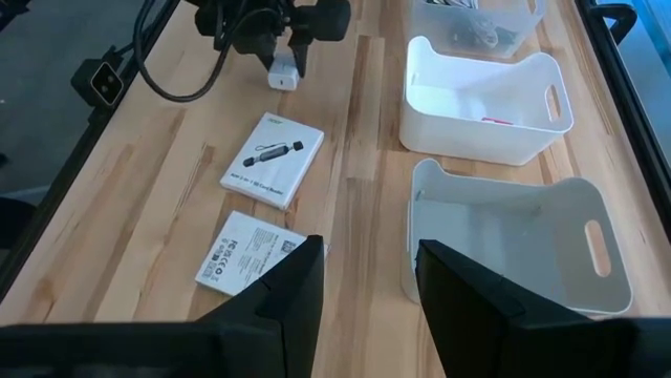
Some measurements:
Operator: If the gripper moves 14 cm in the direction it points, is it still short of the box at (x=271, y=163), or not?
Robot: Yes
Operator: I need to line up with the box at (x=271, y=163). How far sideways?
Robot: Left by 9.6 cm
